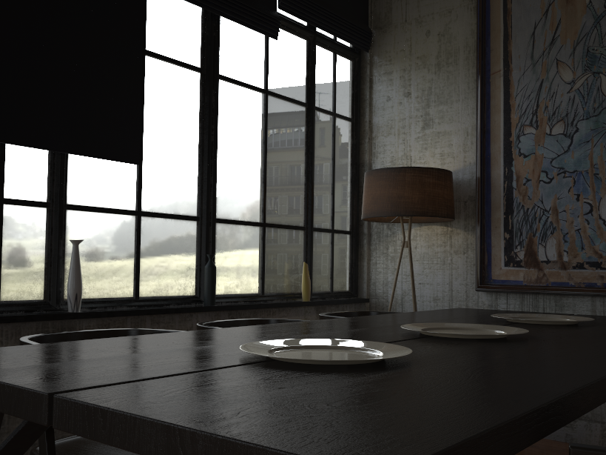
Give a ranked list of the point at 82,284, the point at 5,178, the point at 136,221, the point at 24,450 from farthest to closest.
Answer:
the point at 136,221, the point at 82,284, the point at 5,178, the point at 24,450

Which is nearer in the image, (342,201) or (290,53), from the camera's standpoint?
(290,53)

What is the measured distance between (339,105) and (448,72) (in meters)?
0.98

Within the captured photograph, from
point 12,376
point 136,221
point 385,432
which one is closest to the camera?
point 385,432

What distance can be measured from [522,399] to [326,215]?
4.38m

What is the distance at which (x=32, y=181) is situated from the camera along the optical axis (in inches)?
141

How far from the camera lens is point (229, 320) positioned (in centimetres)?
345

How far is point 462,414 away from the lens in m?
1.23

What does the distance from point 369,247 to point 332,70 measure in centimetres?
164

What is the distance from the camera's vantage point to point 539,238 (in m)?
5.05

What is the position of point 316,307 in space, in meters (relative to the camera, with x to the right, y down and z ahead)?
(0.11, 0.66, 5.41)

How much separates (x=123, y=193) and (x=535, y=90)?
3.23 metres

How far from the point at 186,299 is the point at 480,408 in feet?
10.9

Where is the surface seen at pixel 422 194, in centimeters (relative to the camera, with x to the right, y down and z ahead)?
(91, -25, 503)

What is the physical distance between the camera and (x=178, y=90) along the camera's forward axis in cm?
443

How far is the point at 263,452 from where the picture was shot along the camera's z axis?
3.22ft

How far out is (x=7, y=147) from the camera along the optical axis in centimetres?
348

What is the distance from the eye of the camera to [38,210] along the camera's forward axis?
3607 mm

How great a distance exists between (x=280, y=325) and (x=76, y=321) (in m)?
1.33

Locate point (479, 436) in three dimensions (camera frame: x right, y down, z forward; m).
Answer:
(0.29, 0.35, 1.08)

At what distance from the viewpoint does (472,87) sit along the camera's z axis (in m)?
5.53

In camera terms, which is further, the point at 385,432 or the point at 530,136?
the point at 530,136

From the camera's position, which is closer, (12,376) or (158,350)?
(12,376)
